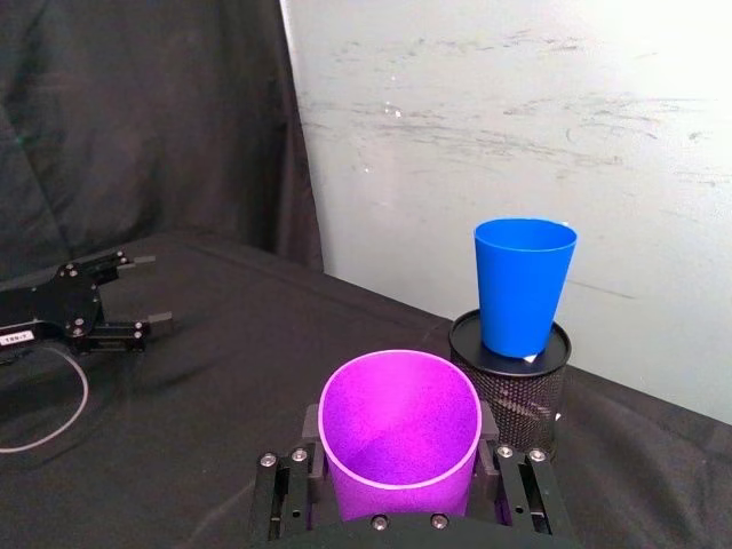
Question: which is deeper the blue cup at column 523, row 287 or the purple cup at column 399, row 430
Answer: blue cup

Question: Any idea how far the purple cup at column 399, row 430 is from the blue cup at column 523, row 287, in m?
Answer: 0.140

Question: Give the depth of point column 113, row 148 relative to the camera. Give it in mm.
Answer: 764

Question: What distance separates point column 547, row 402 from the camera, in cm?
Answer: 30.4

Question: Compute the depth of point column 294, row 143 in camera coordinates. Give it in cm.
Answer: 95.7

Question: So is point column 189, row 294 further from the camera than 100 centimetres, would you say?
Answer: No

